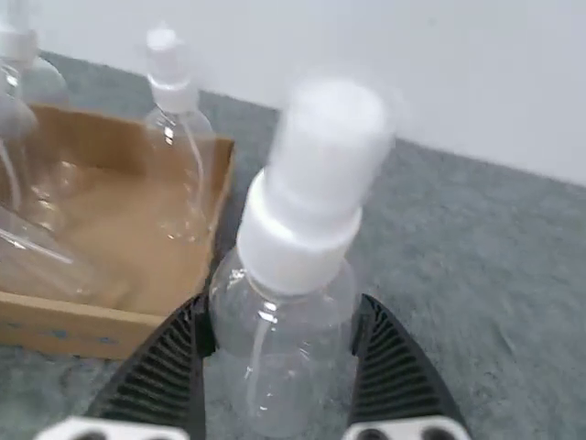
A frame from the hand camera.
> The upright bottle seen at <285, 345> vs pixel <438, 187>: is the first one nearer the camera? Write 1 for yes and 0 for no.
1
